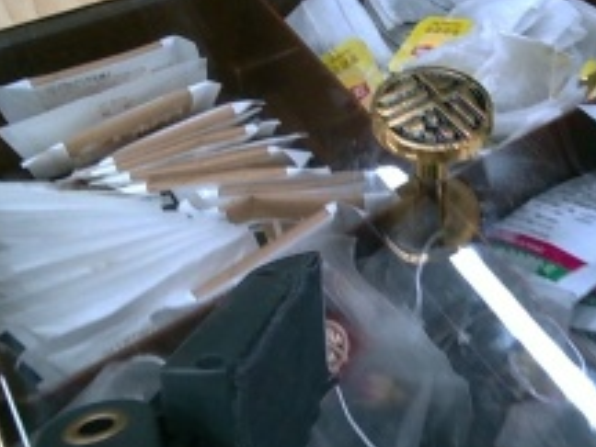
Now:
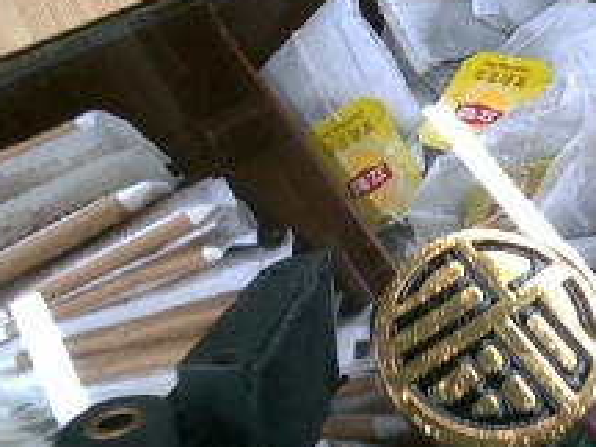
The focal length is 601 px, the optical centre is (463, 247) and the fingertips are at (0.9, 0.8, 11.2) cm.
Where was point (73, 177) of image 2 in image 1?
[155, 78]
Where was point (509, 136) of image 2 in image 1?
[446, 55]
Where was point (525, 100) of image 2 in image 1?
[457, 37]
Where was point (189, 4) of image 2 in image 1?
out of view
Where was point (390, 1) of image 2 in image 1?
out of view
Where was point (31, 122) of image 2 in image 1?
[124, 45]
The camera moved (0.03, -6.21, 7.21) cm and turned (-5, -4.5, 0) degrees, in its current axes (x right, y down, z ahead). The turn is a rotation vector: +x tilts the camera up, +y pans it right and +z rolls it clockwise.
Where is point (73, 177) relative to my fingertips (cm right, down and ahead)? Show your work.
In image 1: (155, 78)
Lens distortion: small
With the camera's turn undone = (155, 78) rotated by (5, 4.5, 0) degrees = (205, 27)
Parallax in y = 27 - 177 = -150 px
Pixels from centre = 27 - 247 = -220 px
Depth = (focal length * move down - pixels from centre * move ahead) / parallax = (601 * (-6.21) - (-220) * 7.21) / (-150) = (-3732.21 - (-1586.2)) / (-150) = -2146.01 / (-150) = 14.3 cm
Right of the camera = (x - centre x) * depth / focal length = (73 - 463) * 14.3 / 601 = -9.3 cm
Down from the camera = (y - centre y) * depth / focal length = (177 - 247) * 14.3 / 601 = -1.7 cm
Offset = (right, down, depth) - fingertips = (-9.3, -1.7, 14.3) - (0.9, 0.8, 11.2) = (-10.2, -2.5, 3.1) cm
Between the fingers? no
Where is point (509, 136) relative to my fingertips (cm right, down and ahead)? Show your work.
In image 1: (446, 55)
Lens distortion: small
With the camera's turn undone = (446, 55) rotated by (5, 4.5, 0) degrees = (493, -5)
Parallax in y = -5 - 136 = -141 px
Pixels from centre = -5 - 247 = -252 px
Depth = (focal length * move down - pixels from centre * move ahead) / parallax = (601 * (-6.21) - (-252) * 7.21) / (-141) = (-3732.21 - (-1816.92)) / (-141) = -1915.29 / (-141) = 13.6 cm
Right of the camera = (x - centre x) * depth / focal length = (509 - 463) * 13.6 / 601 = 1.0 cm
Down from the camera = (y - centre y) * depth / focal length = (136 - 247) * 13.6 / 601 = -2.5 cm
Offset = (right, down, depth) - fingertips = (1.0, -2.5, 13.6) - (0.9, 0.8, 11.2) = (0.1, -3.3, 2.4) cm
Between the fingers? no
